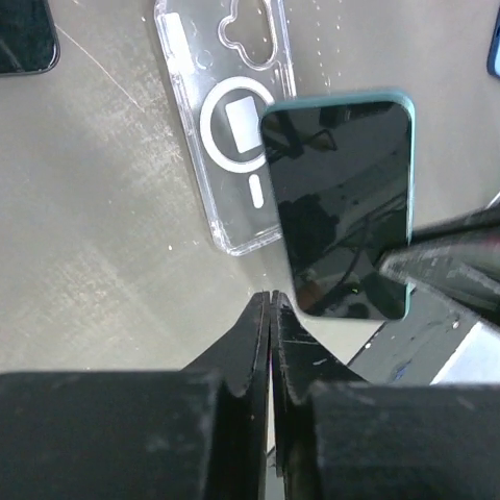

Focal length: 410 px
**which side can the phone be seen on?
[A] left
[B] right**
B

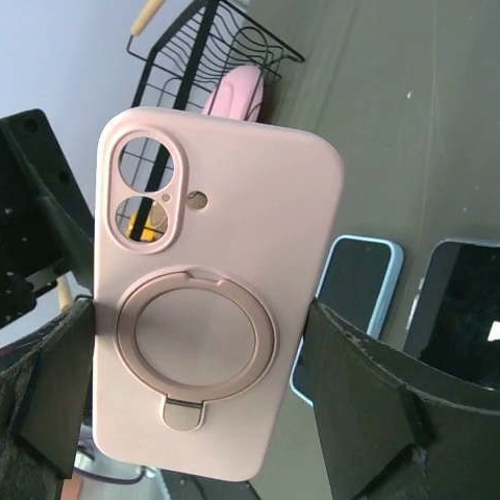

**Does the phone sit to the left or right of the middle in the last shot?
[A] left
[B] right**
B

